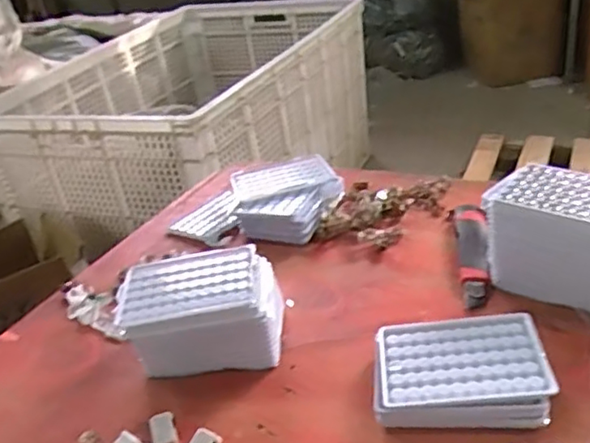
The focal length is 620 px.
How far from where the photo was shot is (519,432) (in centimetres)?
46.9

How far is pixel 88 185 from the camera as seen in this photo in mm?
1418

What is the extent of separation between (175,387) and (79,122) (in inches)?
35.89

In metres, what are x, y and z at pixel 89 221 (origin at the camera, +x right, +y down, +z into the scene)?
(-0.493, 0.001, 1.479)

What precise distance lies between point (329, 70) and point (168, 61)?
720mm

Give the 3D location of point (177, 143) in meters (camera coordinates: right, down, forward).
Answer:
(-0.235, -0.157, 1.235)

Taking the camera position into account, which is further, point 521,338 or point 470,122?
point 470,122

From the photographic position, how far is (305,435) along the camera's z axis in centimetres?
50.0

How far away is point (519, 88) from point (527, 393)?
229.7cm

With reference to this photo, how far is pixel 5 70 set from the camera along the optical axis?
5.760 feet

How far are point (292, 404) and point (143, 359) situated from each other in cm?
14.6

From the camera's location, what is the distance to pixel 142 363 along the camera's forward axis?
1.877 ft

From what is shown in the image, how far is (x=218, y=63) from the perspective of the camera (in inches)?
91.04

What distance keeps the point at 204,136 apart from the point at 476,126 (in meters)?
1.58

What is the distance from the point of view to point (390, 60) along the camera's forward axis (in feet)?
9.06

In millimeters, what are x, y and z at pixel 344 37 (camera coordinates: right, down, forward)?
(149, -547, 1837)

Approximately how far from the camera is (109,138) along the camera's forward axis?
4.270 ft

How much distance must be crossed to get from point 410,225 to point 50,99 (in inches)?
52.45

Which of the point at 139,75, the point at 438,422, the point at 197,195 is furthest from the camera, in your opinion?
the point at 139,75

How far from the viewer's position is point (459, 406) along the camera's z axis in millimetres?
476

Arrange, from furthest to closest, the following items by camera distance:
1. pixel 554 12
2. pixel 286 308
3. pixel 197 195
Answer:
pixel 554 12 → pixel 197 195 → pixel 286 308

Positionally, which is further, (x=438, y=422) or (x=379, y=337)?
(x=379, y=337)

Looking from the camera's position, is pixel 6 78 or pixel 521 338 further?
pixel 6 78
